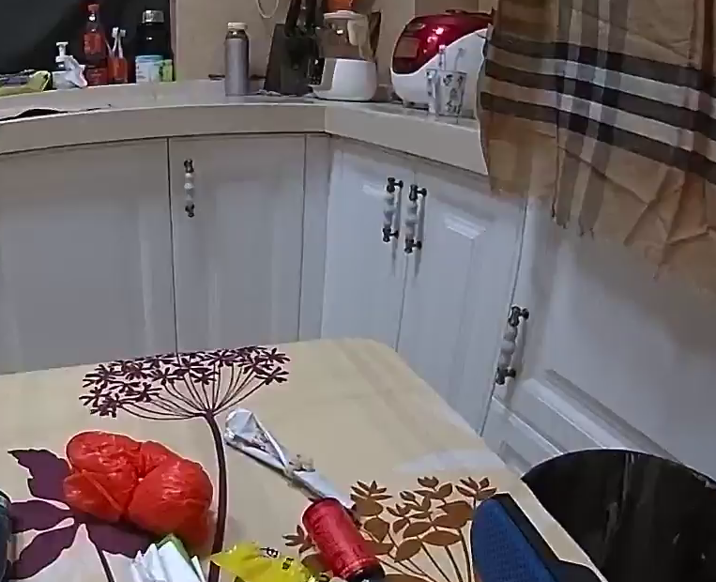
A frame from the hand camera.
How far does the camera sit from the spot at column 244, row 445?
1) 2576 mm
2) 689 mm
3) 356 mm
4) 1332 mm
3
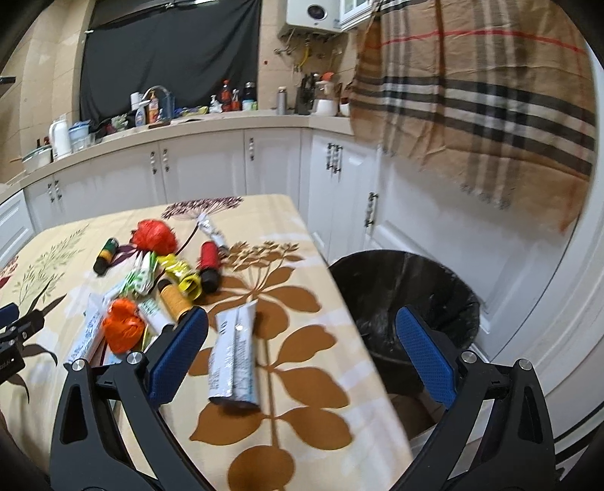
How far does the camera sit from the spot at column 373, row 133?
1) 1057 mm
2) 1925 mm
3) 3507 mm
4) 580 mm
4
